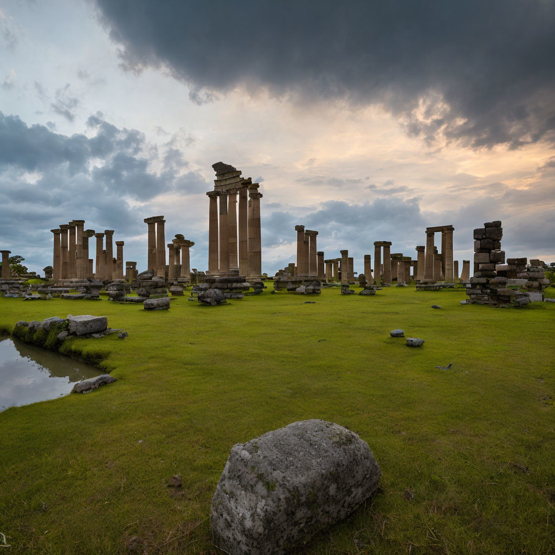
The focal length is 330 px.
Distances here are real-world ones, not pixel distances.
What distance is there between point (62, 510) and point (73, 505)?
90 millimetres

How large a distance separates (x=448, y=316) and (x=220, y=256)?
17285 millimetres

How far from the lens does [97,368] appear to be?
754 centimetres

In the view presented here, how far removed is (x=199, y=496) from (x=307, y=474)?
1.17m

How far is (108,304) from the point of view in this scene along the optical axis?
18719mm

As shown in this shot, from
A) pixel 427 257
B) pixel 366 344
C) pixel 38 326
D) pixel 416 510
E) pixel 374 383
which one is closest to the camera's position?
pixel 416 510

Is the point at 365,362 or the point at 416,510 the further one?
the point at 365,362

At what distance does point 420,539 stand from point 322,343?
5924 millimetres

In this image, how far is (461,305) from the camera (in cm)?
1653

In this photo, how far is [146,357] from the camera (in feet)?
24.2

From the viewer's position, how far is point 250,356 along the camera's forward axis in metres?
7.29

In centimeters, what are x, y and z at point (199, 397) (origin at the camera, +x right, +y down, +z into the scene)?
(-121, 185, 516)

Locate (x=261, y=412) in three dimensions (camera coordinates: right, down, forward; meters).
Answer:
(-0.22, 1.85, 4.59)

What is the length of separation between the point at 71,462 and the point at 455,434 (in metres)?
4.36

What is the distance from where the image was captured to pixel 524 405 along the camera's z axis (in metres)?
4.86

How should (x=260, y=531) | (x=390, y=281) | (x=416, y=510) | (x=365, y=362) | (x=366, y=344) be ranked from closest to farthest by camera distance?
(x=260, y=531)
(x=416, y=510)
(x=365, y=362)
(x=366, y=344)
(x=390, y=281)

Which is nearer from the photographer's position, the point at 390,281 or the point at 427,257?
the point at 427,257

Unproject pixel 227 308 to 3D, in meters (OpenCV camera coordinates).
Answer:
(-2.41, 1.52, 16.27)

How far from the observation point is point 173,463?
350 cm

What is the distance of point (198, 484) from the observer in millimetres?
3172

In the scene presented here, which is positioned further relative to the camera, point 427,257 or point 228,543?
point 427,257

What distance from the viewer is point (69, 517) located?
2.82 m

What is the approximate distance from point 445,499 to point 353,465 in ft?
3.20
